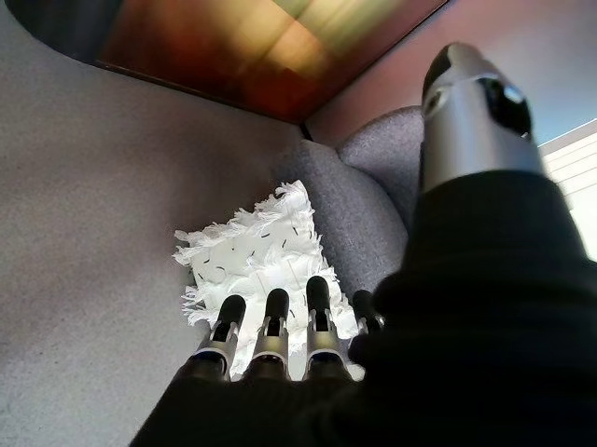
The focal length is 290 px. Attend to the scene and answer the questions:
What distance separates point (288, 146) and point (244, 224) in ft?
3.114

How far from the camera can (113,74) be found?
0.901 meters

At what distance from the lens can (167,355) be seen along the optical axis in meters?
0.696

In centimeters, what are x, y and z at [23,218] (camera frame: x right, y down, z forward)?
(-57.7, -1.8, 60.0)

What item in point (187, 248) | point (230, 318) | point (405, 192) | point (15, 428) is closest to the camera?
point (230, 318)

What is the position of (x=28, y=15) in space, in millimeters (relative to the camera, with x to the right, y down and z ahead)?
(-707, -557, 732)

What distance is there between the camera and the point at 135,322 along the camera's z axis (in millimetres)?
673

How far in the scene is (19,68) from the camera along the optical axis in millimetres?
703

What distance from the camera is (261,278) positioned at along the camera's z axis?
2.218ft

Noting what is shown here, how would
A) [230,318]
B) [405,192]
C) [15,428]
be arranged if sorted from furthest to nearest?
[405,192]
[15,428]
[230,318]

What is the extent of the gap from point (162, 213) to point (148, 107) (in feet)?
1.286

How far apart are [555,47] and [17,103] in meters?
1.802

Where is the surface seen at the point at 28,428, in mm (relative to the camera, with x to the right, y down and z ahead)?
(-470, 354, 487)

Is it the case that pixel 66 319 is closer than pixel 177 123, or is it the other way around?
pixel 66 319

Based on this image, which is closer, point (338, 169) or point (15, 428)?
point (15, 428)

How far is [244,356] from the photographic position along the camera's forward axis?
2.379 ft

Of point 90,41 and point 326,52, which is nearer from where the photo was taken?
point 90,41

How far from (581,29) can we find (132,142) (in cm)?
166.9

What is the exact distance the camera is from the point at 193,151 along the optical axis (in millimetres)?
1018

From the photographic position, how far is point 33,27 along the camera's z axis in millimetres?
751

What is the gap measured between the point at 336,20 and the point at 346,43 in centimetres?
16.2

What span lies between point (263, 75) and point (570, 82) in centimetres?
124.6

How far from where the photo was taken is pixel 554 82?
1.155 m
